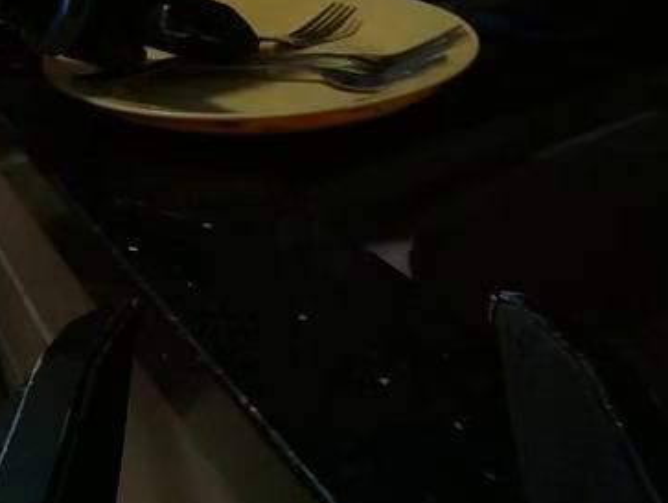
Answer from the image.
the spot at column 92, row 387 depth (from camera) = 8.2 cm
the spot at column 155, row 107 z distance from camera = 29.6 cm
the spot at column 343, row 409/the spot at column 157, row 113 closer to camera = the spot at column 343, row 409
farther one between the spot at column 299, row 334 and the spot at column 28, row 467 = the spot at column 299, row 334
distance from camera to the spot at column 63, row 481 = 7.1 cm
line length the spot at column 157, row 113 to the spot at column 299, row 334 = 13.3 cm
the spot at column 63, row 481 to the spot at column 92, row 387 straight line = 1.3 cm
